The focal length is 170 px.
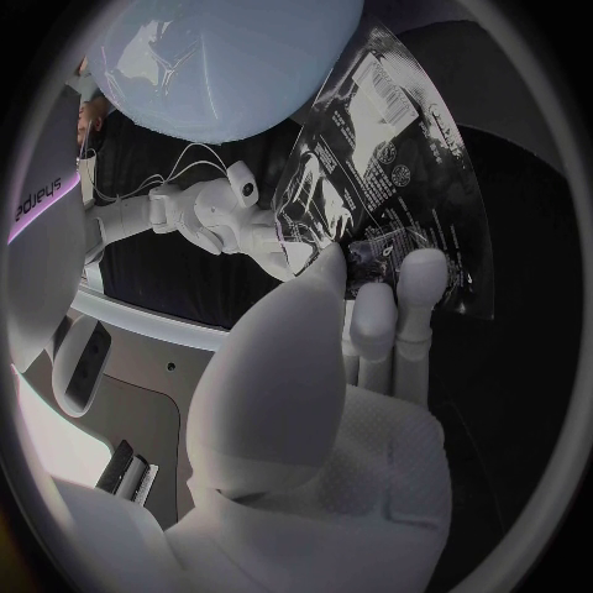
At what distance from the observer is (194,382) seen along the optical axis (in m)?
1.282

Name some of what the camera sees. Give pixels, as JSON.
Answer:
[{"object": "foil", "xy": [386, 162]}]

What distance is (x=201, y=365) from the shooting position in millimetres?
1381

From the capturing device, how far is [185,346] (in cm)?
143.4
